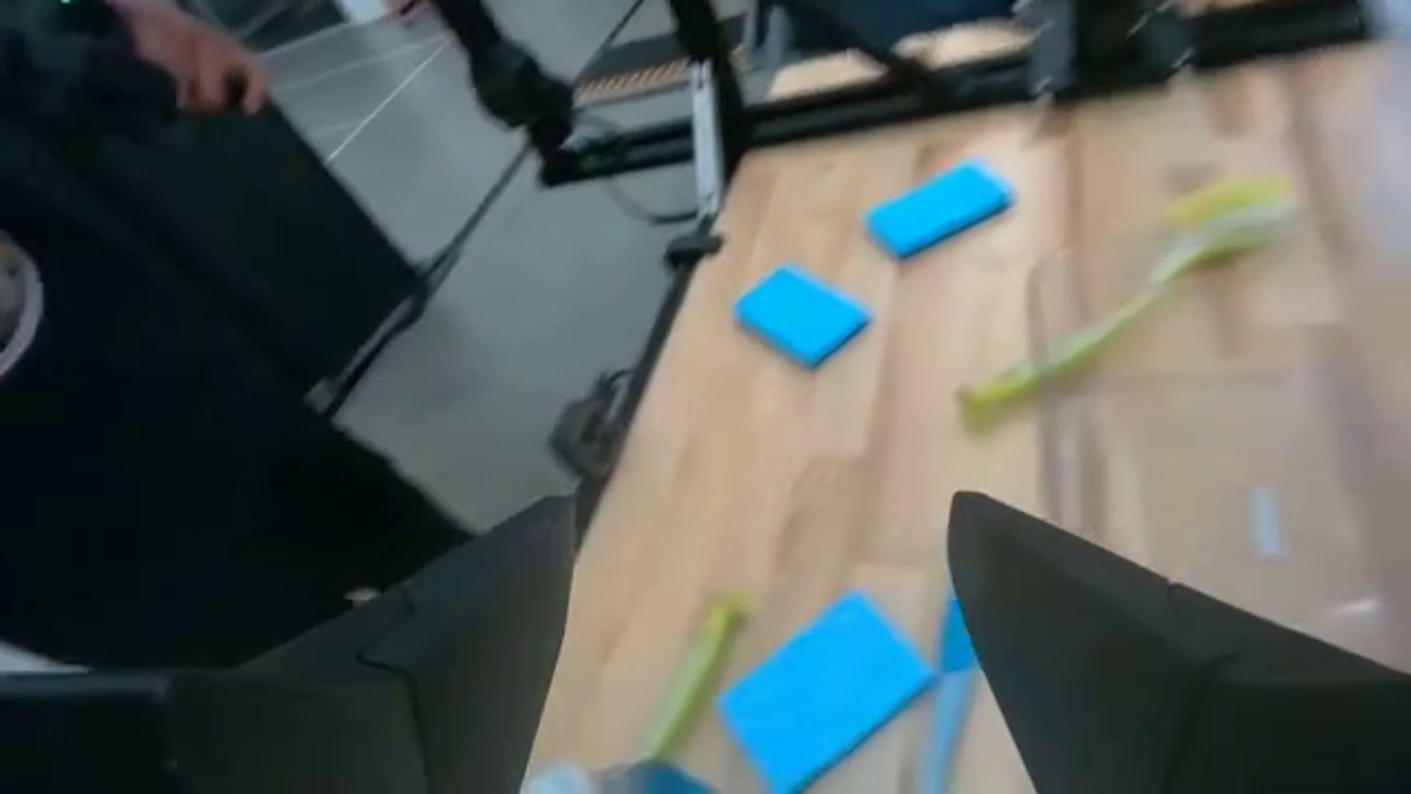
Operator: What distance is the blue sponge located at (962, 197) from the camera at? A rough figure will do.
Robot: 60 cm
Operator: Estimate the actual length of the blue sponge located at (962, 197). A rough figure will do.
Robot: 11 cm
